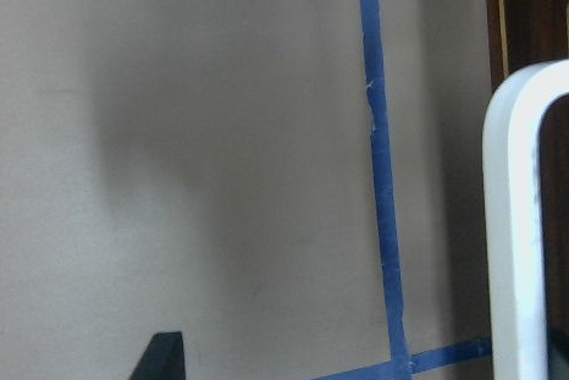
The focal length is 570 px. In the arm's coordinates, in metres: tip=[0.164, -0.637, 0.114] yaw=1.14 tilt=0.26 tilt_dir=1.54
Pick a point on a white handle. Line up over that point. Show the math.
White handle: at (519, 105)
Going straight down, the gripper lands at: (278, 256)
Offset right in the image ≈ 0.041 m
Offset up in the image ≈ 0.065 m
Image right, in the arm's axes = (cos(yaw), sin(yaw)) = (cos(1.14), sin(1.14)) = (0.418, 0.909)
Image up, in the arm's axes = (-sin(yaw), cos(yaw)) = (-0.909, 0.418)
Move = offset right × image right + offset up × image up = 0.041 × (0.418, 0.909) + 0.065 × (-0.909, 0.418) = (-0.042, 0.064) m
New position = tip + move = (0.164, -0.637) + (-0.042, 0.064) = (0.122, -0.573) m
Distance to move = √((-0.042)² + 0.064²) = 0.077 m
Lined up already (within 0.02 m)? 0.077 ≥ 0.02, so no
